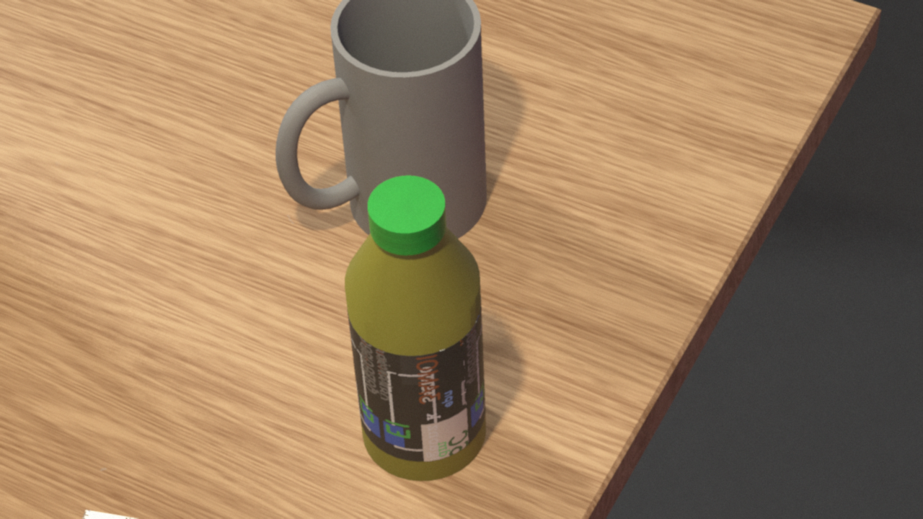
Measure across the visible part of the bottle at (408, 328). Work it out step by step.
Physical span ≈ 5.3 cm
Endpoints: (349, 331), (481, 325)
Span in pixels = √((481 − 349)² + (331 − 325)²) = 132 px
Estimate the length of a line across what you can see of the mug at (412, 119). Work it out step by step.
Physical span ≈ 9.4 cm
Endpoints: (283, 119), (484, 119)
Span in pixels = 484 − 283 = 201 px
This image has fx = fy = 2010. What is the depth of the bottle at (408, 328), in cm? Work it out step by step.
Distance from the camera = focal length × physical span / span in pixels = 2010 × 5.3 / 132 = 80.7 cm
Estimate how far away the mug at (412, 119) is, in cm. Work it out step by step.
Distance from the camera = focal length × physical span / span in pixels = 2010 × 9.4 / 201 = 94.0 cm
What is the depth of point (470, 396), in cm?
84.3
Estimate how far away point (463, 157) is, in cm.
92.4
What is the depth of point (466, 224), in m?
0.959
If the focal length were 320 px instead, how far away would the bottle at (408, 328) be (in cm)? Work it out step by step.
Distance from the camera = focal length × physical span / span in pixels = 320 × 5.3 / 132 = 12.8 cm
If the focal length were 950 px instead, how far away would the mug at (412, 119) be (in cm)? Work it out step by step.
Distance from the camera = focal length × physical span / span in pixels = 950 × 9.4 / 201 = 44.4 cm
